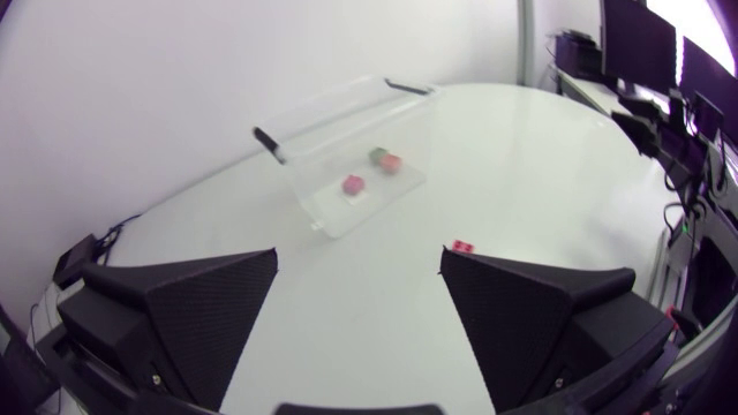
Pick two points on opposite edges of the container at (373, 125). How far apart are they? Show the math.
True size ≈ 23.5 cm
Opposite edges: (332, 90), (399, 196)
Apparent size = √((399 - 332)² + (196 - 90)²) = 125 px
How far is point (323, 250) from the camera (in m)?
0.407
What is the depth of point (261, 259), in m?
0.088
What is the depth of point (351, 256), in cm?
38.8
